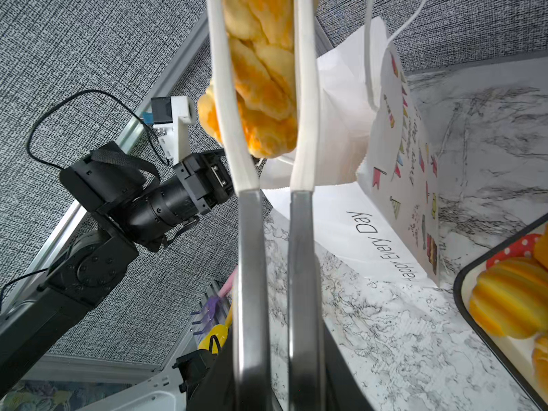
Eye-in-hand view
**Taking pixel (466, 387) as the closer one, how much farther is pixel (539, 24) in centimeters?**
Around 9.2 cm

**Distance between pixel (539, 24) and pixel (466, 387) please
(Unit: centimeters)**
Around 54.0 cm

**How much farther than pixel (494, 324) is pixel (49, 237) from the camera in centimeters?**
Around 24.9 cm

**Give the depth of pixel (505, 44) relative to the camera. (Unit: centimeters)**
Around 40.7 cm

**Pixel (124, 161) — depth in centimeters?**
Around 26.0 cm

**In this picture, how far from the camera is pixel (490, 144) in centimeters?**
Around 35.6 cm

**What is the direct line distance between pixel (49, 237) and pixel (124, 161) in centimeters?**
Around 39.7 cm

